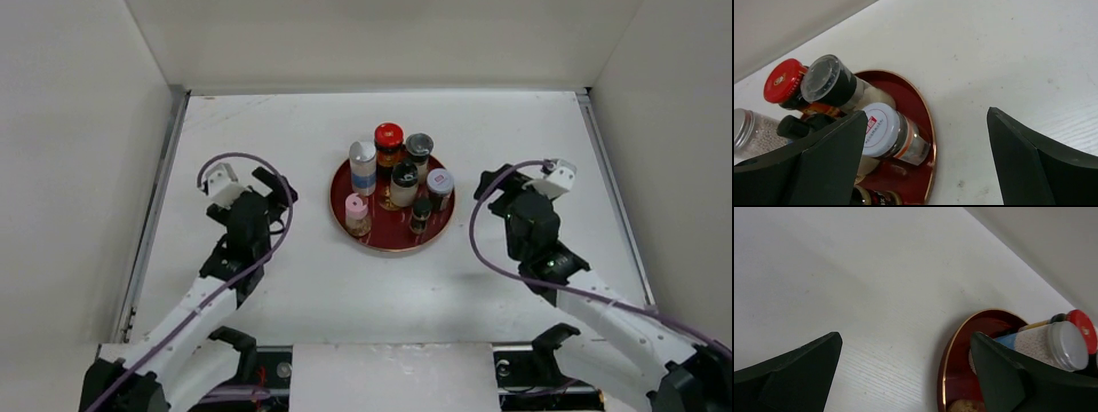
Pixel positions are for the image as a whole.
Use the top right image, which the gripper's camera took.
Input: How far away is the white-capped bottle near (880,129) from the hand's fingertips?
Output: 134 millimeters
